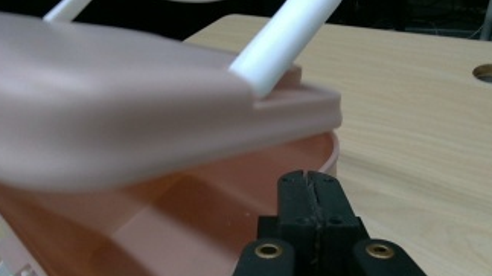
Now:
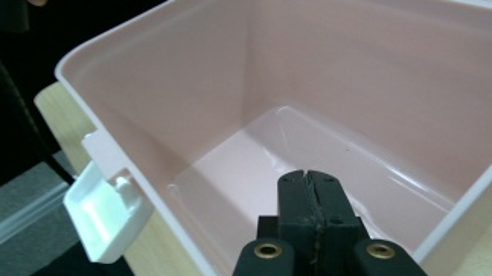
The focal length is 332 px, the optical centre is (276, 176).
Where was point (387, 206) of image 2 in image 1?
hidden
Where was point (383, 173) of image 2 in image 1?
hidden
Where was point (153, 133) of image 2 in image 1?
[66, 217]
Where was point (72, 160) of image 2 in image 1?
out of view
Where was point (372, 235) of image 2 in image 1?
hidden
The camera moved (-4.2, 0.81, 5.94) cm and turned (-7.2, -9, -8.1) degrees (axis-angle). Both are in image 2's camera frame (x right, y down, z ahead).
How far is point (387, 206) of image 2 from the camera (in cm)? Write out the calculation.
In image 1: hidden, so can't triangulate
Depth by eye ≈ 23.1 cm
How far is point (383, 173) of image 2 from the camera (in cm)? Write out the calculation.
In image 1: hidden, so can't triangulate
Depth by eye ≈ 24.9 cm
